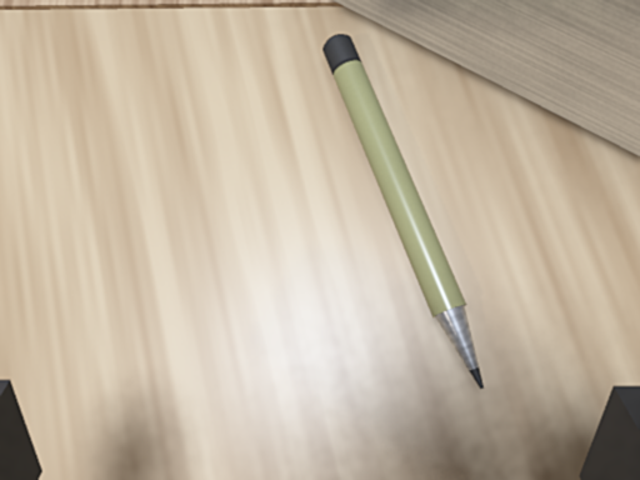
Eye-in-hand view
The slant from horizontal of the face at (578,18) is 90°.
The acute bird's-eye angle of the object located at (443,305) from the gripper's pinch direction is 70°.
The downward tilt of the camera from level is 74°.
